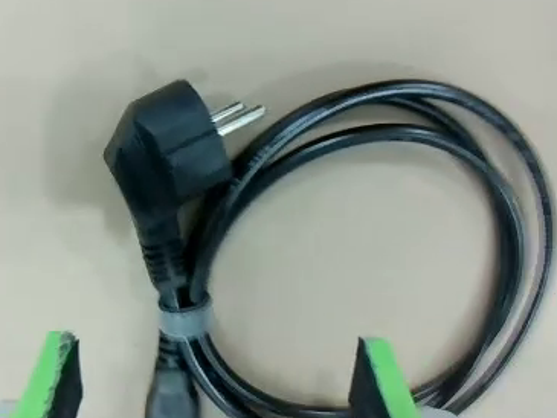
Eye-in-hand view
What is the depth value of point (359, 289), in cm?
Approximately 22.6 centimetres.
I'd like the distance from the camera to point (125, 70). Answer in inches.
Approximately 7.4 inches.
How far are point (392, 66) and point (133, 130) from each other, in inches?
I'd say 3.9 inches.
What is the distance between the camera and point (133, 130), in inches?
I'd estimate 6.5 inches.
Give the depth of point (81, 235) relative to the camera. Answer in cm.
20.2 centimetres, roughly.
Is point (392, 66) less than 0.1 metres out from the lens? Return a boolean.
False
